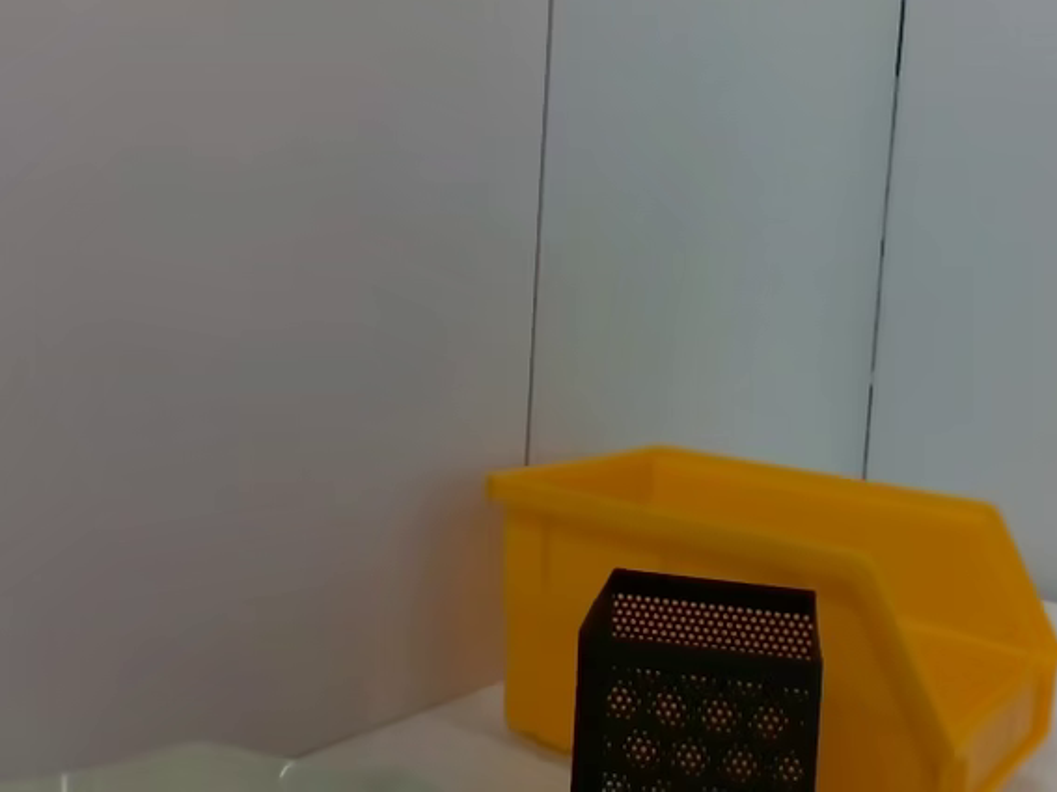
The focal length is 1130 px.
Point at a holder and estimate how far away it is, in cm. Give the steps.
Pixel: (700, 690)
Endpoints: (576, 679), (820, 688)
Apparent size = √((820 - 576)² + (688 - 679)²) = 244 px
Real size ≈ 7.0 cm
Distance from the camera = focal length · real size / apparent size = 1130 · 7.0 / 244 = 32.4 cm
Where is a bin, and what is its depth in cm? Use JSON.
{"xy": [746, 533], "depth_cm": 42.7}
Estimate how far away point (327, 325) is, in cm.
46.7
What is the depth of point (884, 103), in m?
0.88
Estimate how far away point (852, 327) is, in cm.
87.2
